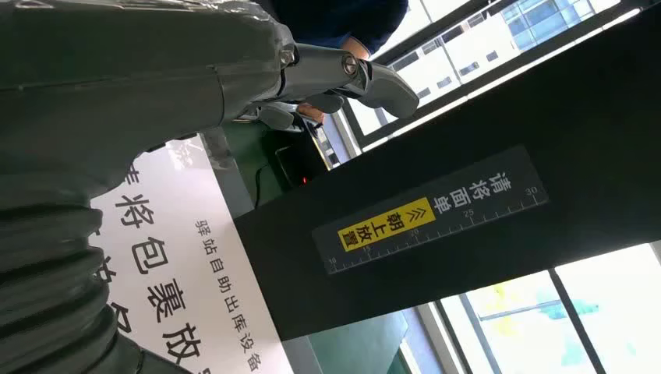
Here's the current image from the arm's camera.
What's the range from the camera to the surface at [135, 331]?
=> About 24.5 cm.
